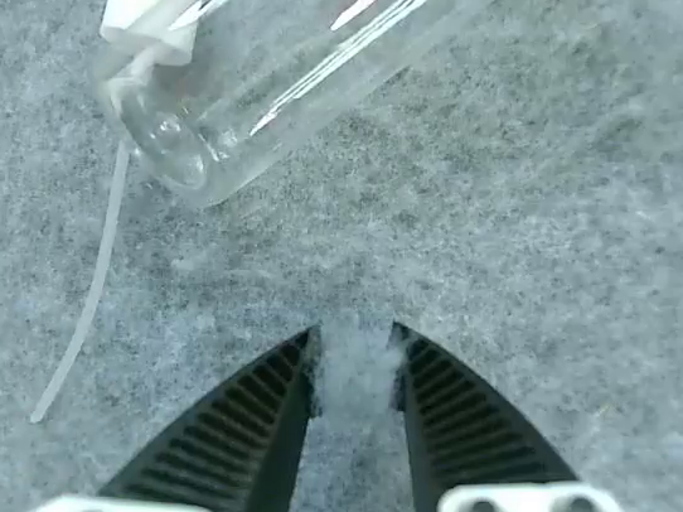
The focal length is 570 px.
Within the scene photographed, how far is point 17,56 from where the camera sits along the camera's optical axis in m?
0.163

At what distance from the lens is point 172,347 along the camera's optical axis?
149 mm

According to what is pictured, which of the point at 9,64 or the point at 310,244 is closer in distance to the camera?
the point at 310,244

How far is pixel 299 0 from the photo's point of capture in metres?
0.138

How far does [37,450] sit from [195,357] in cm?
5.9

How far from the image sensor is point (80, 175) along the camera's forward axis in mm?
157

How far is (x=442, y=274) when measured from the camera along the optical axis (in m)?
0.129

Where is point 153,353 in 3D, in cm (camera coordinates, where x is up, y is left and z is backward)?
(-2.6, 5.0, -15.1)

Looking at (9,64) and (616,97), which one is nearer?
(616,97)

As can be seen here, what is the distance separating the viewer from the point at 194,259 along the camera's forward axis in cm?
14.7

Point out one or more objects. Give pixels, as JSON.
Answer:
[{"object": "clear bottle", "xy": [314, 57]}]

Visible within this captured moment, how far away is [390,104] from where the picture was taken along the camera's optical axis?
5.20 inches

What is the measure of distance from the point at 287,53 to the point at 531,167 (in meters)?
0.064

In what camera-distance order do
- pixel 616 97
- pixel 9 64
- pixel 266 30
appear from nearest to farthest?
pixel 616 97 → pixel 266 30 → pixel 9 64

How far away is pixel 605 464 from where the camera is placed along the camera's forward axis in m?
0.120

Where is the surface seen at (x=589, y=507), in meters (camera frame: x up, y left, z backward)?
(-0.034, -0.033, -0.077)

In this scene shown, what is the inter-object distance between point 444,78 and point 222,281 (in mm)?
73

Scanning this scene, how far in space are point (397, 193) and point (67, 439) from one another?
0.376 feet
